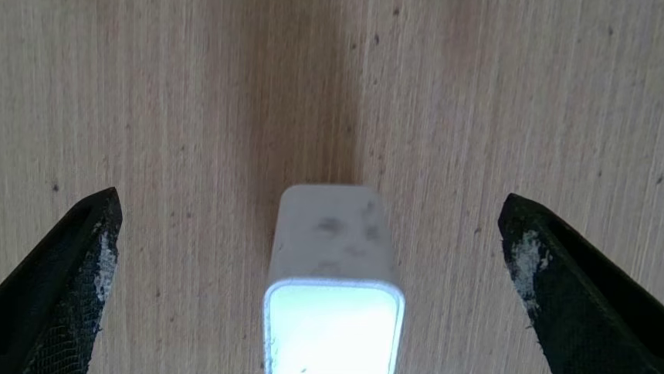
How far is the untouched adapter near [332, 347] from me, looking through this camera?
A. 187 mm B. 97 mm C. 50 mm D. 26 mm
B. 97 mm
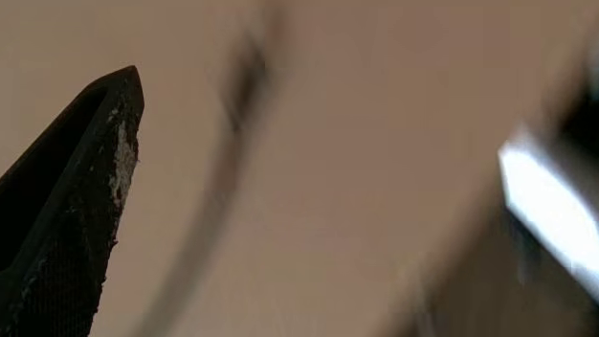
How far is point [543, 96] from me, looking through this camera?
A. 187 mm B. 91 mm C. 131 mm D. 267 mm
D. 267 mm
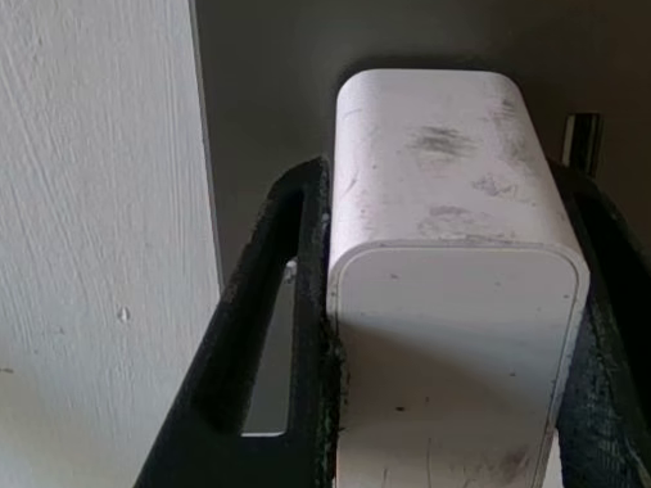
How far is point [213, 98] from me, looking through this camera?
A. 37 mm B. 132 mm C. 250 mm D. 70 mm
B. 132 mm
